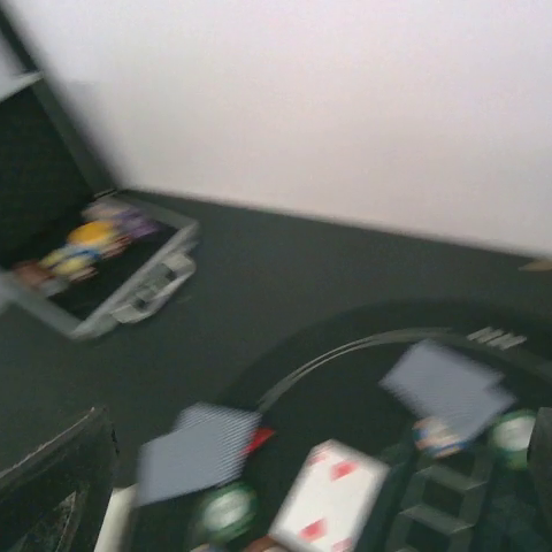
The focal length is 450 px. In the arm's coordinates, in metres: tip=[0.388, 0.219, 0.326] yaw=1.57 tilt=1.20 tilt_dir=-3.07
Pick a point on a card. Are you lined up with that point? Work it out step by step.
Card: pixel (327, 508)
Going straight down, the gripper lands: below the image
Error right in the image ≈ -0.059 m
Error up in the image ≈ 0.074 m
Image right, in the arm's axes = (cos(yaw), sin(yaw)) = (cos(1.57), sin(1.57)) = (0.001, 1.000)
Image up, in the arm's axes = (-sin(yaw), cos(yaw)) = (-1.000, 0.001)
Move = error right × image right + error up × image up = -0.059 × (0.001, 1.000) + 0.074 × (-1.000, 0.001) = (-0.074, -0.059) m
New position = tip + move = (0.388, 0.219) + (-0.074, -0.059) = (0.314, 0.160) m
Distance to move = √((-0.074)² + (-0.059)²) = 0.095 m
Lined up (within 0.02 m)? 0.095 ≥ 0.02, so no
